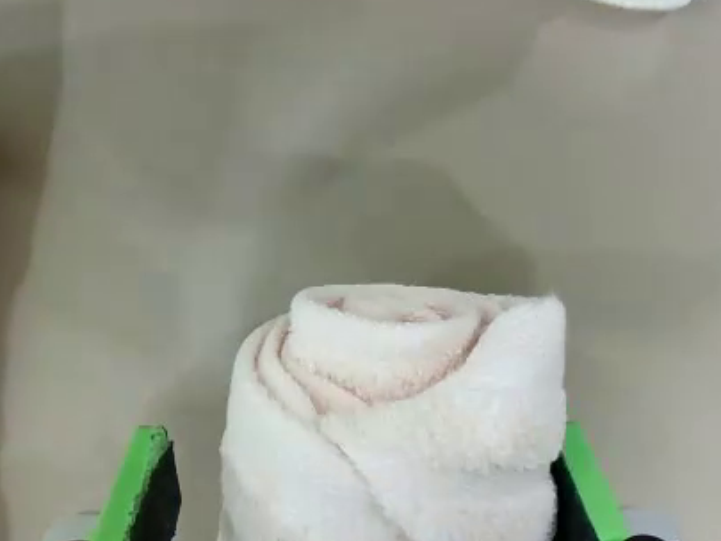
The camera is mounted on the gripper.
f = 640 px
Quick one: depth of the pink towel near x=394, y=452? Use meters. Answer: The depth is 0.098 meters.
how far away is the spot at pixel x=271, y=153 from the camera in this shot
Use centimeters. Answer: Roughly 16.9 centimeters.
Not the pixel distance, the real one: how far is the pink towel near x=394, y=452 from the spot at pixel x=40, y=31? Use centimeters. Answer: roughly 16.5 centimeters
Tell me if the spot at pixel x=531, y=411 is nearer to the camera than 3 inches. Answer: no
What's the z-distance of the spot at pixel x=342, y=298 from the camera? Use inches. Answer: It's 4.6 inches away.
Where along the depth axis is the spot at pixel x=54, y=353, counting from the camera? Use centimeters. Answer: That's 18.7 centimeters.
